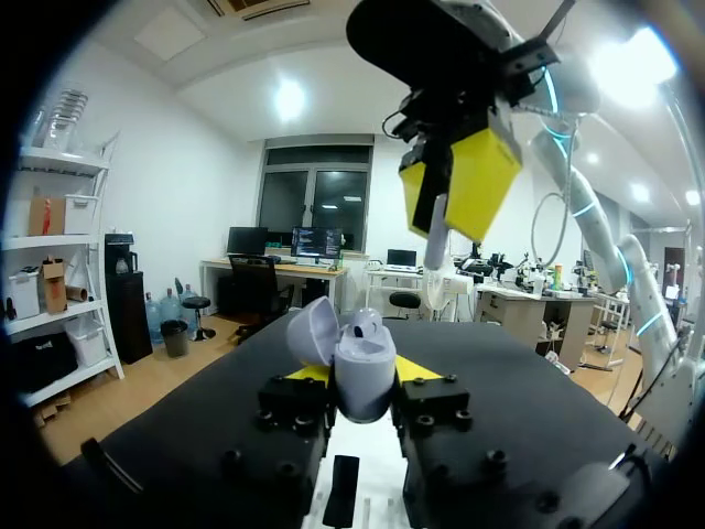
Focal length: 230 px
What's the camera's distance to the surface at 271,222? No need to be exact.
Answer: approx. 320 cm
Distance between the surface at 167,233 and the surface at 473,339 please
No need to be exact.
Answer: approx. 258 cm
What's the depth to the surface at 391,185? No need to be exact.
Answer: approx. 284 cm
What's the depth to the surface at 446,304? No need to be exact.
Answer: approx. 127 cm
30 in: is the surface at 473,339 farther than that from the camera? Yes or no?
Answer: no
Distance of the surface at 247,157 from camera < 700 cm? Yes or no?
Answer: yes
